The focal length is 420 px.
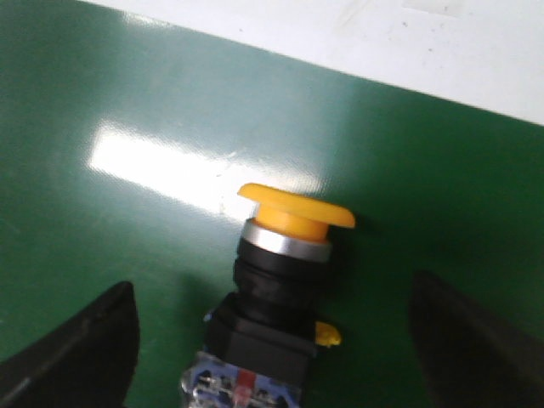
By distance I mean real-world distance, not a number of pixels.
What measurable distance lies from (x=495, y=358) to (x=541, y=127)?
0.339ft

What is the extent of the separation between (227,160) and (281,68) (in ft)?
0.132

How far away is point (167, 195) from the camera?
160 millimetres

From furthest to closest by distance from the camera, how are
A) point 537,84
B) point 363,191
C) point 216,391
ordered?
point 537,84
point 363,191
point 216,391

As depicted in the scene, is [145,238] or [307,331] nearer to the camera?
[307,331]

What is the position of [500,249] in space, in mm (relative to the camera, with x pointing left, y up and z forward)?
(-81, -19, 147)

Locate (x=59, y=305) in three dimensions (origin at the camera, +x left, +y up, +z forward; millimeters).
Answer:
(79, -42, 160)

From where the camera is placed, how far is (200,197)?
0.520ft

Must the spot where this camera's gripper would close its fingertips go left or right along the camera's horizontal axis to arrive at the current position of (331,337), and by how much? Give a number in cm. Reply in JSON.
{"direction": "right", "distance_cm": 1.8}

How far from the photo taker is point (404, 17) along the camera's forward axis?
0.213 meters

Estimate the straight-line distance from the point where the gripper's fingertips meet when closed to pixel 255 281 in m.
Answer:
0.010

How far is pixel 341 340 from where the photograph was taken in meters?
0.150

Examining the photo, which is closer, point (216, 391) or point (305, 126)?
point (216, 391)

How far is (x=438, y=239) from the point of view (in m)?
0.149

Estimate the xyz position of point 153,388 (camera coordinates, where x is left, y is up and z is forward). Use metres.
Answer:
(0.042, -0.071, 0.155)

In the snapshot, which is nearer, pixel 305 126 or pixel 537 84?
pixel 305 126

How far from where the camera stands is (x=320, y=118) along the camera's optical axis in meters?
0.156

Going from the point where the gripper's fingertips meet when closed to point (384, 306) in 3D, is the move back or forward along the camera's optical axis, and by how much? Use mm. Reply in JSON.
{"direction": "forward", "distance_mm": 33}

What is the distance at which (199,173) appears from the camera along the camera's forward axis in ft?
0.522

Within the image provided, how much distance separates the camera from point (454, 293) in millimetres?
99

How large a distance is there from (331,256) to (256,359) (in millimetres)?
52

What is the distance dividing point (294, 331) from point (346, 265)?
0.134 feet

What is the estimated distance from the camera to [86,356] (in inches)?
3.41

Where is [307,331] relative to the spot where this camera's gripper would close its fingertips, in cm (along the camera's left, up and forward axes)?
(-0.8, -0.8, 0.6)

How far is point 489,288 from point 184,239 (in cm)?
11.0

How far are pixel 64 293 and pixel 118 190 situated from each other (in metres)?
0.044

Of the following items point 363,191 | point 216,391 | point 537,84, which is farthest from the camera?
point 537,84
